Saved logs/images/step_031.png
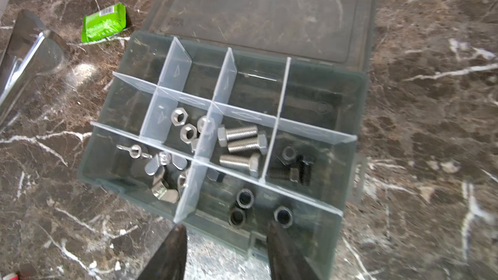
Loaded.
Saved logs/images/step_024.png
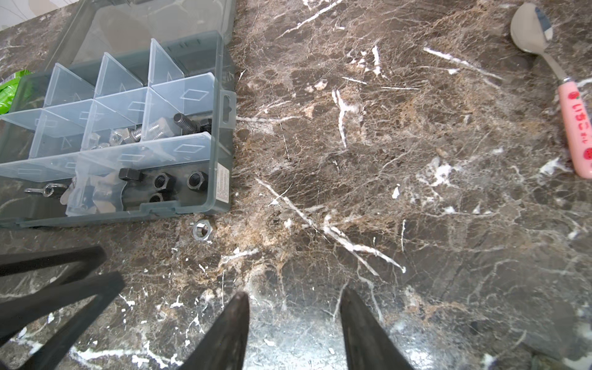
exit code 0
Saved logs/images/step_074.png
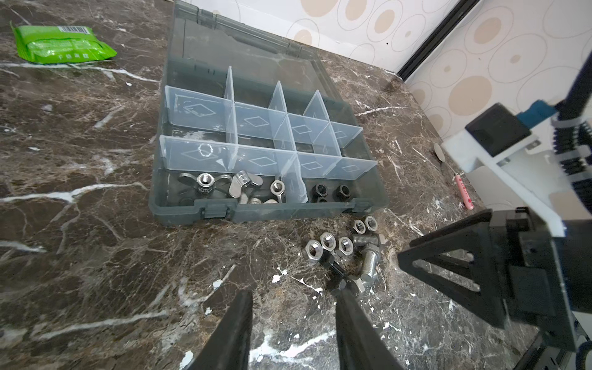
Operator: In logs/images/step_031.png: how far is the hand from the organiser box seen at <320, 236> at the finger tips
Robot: 0.160 metres
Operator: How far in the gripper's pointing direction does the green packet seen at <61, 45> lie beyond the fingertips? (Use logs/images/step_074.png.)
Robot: 0.223 metres
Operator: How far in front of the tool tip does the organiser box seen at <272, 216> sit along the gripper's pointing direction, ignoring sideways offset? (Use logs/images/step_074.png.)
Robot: 0.149 metres
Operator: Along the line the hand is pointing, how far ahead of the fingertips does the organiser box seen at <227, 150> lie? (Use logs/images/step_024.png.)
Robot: 0.159 metres
